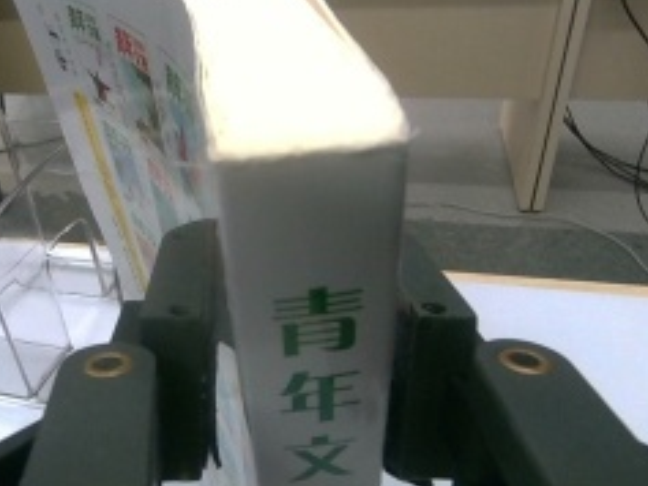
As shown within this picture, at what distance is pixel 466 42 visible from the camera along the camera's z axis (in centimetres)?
147.5

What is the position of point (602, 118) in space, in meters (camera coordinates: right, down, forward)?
(0.947, -0.432, 2.214)

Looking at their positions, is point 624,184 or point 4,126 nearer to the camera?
point 4,126

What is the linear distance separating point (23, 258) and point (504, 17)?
4.435 ft

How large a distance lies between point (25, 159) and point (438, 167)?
65.76 inches

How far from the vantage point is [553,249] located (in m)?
1.619

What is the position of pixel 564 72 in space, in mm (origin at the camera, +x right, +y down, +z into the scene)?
(556, -404, 1492)

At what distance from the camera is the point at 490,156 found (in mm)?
2029

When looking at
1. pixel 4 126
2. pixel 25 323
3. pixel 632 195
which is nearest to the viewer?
pixel 25 323

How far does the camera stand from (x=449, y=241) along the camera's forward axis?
64.68 inches

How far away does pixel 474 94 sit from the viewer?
1556 mm

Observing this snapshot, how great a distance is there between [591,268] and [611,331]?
1240 mm

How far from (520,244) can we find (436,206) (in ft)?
0.852

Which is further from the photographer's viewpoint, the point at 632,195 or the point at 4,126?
the point at 632,195

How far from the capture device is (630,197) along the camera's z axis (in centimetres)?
181.6

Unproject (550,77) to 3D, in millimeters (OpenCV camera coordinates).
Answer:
(529, -394, 1501)

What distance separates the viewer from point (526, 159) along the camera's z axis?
67.01 inches

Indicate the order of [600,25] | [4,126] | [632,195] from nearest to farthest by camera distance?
[4,126] < [600,25] < [632,195]

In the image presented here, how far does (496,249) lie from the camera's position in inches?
63.65

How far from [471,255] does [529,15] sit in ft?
1.914

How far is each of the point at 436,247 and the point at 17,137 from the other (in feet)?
4.348

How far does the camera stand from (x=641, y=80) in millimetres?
1489

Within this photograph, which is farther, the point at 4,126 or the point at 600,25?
the point at 600,25
